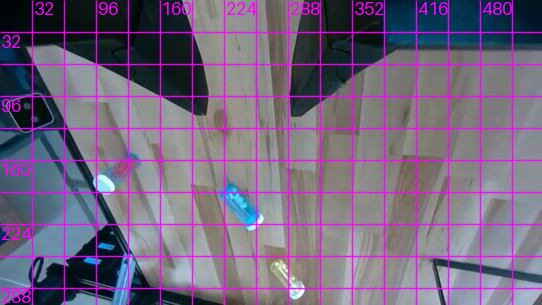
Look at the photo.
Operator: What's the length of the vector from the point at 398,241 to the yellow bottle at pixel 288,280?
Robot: 7.0 in
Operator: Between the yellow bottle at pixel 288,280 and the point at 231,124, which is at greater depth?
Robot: It's the yellow bottle at pixel 288,280.
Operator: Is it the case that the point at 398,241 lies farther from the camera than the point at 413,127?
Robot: yep
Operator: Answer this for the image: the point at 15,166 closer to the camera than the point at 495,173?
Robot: nope
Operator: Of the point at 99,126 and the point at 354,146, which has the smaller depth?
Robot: That would be the point at 354,146.
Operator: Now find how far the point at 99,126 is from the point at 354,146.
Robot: roughly 13.4 in
